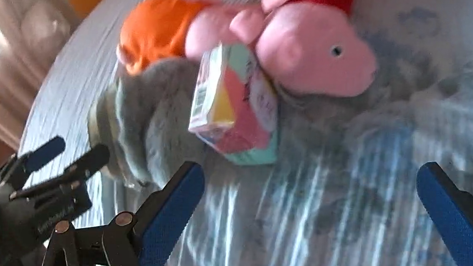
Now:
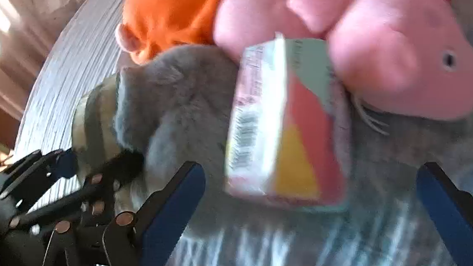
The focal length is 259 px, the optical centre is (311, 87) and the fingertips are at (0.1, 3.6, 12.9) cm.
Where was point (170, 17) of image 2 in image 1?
[155, 39]
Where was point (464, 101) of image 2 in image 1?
[355, 80]
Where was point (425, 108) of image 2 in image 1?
[321, 87]
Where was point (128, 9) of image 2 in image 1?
[125, 34]
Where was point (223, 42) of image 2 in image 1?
[191, 54]
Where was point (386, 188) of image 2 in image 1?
[304, 147]
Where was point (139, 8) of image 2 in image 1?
[133, 33]
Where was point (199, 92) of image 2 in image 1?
[181, 87]
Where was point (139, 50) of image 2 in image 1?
[134, 63]
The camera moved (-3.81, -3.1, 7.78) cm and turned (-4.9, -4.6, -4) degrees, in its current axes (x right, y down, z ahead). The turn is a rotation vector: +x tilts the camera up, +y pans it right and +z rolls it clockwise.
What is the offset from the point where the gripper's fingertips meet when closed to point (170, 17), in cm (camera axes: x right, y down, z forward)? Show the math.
Same point in image 1: (155, 39)
Lens distortion: too large to triangulate
Depth by eye ≈ 15.6 cm
Right of the camera ≈ -9.8 cm
Down from the camera ≈ -4.8 cm
From the fingertips = (right, down, depth) - fingertips = (-9.8, -4.8, 15.6) - (0.1, 3.6, 12.9) = (-9.9, -8.4, 2.7) cm
Between the fingers? no
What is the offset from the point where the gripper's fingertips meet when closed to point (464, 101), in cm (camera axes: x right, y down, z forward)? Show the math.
Same point in image 1: (355, 80)
Lens distortion: too large to triangulate
Depth by eye ≈ 14.1 cm
Right of the camera ≈ 9.6 cm
Down from the camera ≈ 0.9 cm
From the fingertips = (right, down, depth) - fingertips = (9.6, 0.9, 14.1) - (0.1, 3.6, 12.9) = (9.5, -2.7, 1.2) cm
Between the fingers? no
